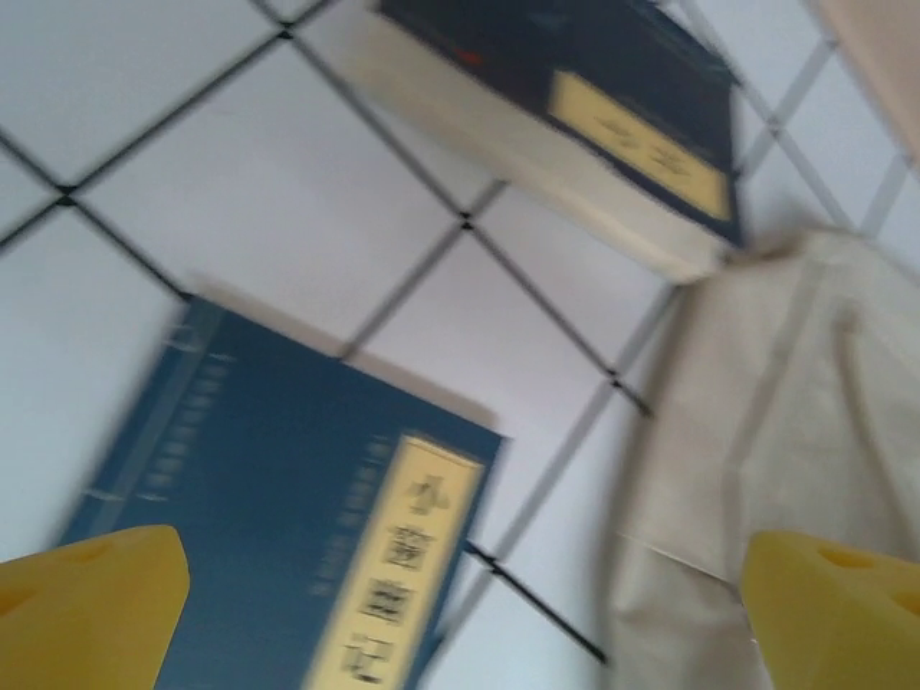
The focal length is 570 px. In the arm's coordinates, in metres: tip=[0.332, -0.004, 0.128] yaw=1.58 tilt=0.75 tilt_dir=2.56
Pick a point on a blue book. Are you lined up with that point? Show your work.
Blue book: at (273, 489)
Going straight down, the gripper lands at: (313, 492)
Gap right in the picture ≈ -0.012 m
Gap up in the picture ≈ 0.001 m
Picture right, in the arm's axes = (cos(yaw), sin(yaw)) = (cos(1.58), sin(1.58)) = (-0.009, 1.000)
Picture up, in the arm's axes = (-sin(yaw), cos(yaw)) = (-1.000, -0.009)
Move = gap right · picture right + gap up · picture up = -0.012 · (-0.009, 1.000) + 0.001 · (-1.000, -0.009) = (-0.001, -0.012) m
Goal = tip + move = (0.332, -0.004) + (-0.001, -0.012) = (0.331, -0.016) m
Distance to move = √((-0.001)² + (-0.012)²) = 0.012 m
Lined up (within 0.02 m)? 0.012 < 0.02, so yes
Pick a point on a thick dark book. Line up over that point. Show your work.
Thick dark book: at (577, 101)
Going straight down, the gripper lands at: (313, 492)
Gap right in the picture ≈ 0.098 m
Gap up in the picture ≈ 0.155 m
Picture right, in the arm's axes = (cos(yaw), sin(yaw)) = (cos(1.58), sin(1.58)) = (-0.009, 1.000)
Picture up, in the arm's axes = (-sin(yaw), cos(yaw)) = (-1.000, -0.009)
Move = gap right · picture right + gap up · picture up = 0.098 · (-0.009, 1.000) + 0.155 · (-1.000, -0.009) = (-0.156, 0.097) m
Goal = tip + move = (0.332, -0.004) + (-0.156, 0.097) = (0.176, 0.093) m
Distance to move = √((-0.156)² + 0.097²) = 0.184 m
Lined up already (within 0.02 m)? 0.184 ≥ 0.02, so no
